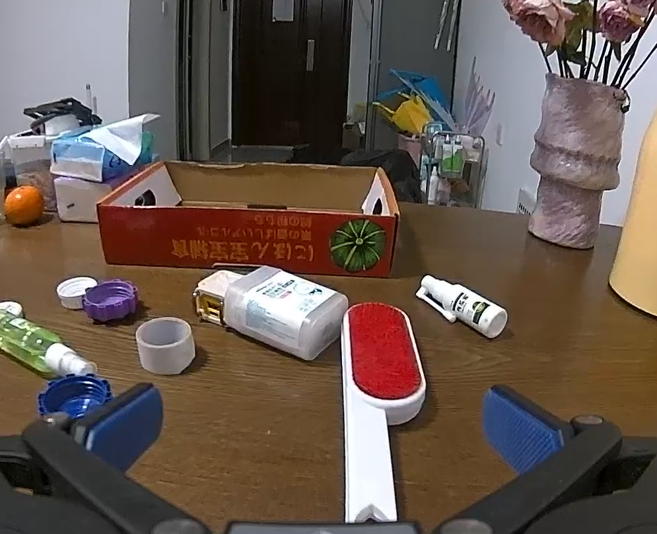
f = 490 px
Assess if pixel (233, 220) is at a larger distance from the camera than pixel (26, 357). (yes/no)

Yes.

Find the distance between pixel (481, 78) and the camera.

It's 221 centimeters away.

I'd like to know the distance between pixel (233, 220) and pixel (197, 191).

About 25 centimeters apart.

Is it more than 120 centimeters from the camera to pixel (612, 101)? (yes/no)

No.

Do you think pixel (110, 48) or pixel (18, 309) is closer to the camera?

Pixel (18, 309) is closer.

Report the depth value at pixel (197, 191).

The camera is 71 centimeters from pixel (197, 191).

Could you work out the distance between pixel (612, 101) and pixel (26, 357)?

Estimated: 70 centimeters.

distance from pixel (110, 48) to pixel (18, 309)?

I get 270 centimeters.

